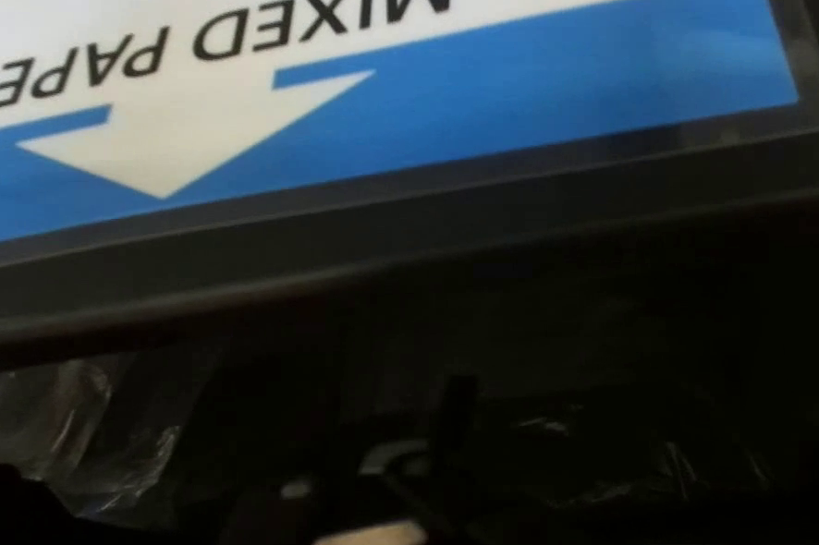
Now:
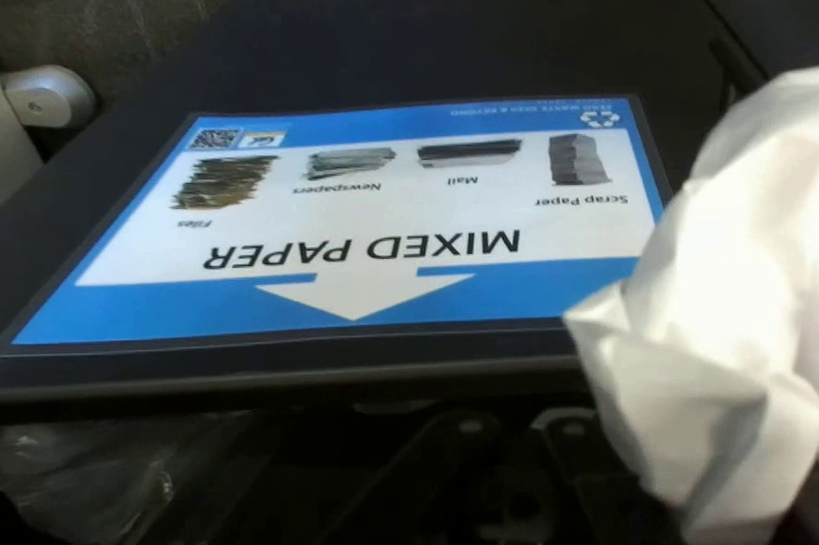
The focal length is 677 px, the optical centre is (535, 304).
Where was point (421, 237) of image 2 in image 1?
[283, 4]
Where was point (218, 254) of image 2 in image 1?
out of view
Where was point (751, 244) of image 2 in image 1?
out of view
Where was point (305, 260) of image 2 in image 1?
[96, 79]
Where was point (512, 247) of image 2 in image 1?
[440, 1]
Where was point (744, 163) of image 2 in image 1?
out of view
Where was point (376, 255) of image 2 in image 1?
[208, 53]
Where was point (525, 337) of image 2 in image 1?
[461, 201]
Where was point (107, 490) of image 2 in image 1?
[9, 408]
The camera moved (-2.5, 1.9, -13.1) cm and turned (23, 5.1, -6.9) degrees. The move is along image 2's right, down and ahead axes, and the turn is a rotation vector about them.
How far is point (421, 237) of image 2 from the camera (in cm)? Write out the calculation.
Same point in image 1: (283, 4)
Lens distortion: small
With the camera's turn undone = (283, 4) rotated by (-23, -5.1, 6.9) degrees = (260, 259)
Shift in x = 260 − 421 = -161 px
Pixels from centre = 260 − 535 = -275 px
Depth = (focal length × move right − pixels from centre × move ahead) ÷ shift = (677 × (-2.5) − (-275) × (-13.1)) ÷ (-161) = (-1692.5 − 3602.5) ÷ (-161) = -5295 ÷ (-161) = 32.9 cm
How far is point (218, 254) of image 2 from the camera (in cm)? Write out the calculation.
Same point in image 1: out of view, so can't triangulate
Depth by eye ≈ 32.3 cm
